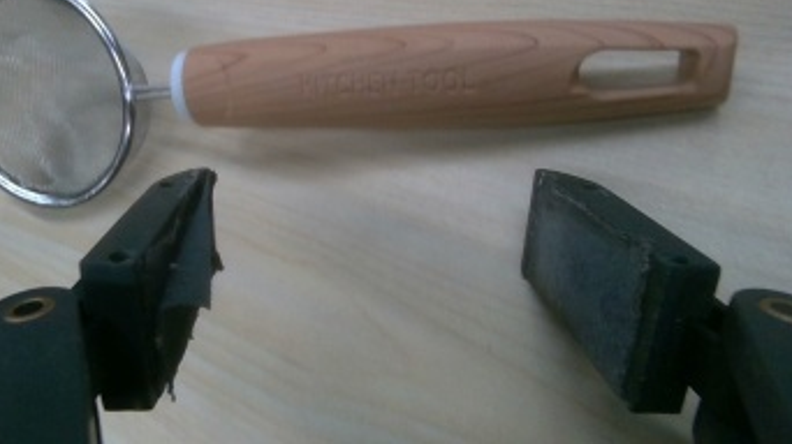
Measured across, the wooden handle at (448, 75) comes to 0.9 inches.
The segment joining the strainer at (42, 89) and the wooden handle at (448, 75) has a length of 5.9 inches.
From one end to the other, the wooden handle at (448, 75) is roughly 4.9 inches.
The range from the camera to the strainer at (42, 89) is 7.3 inches.
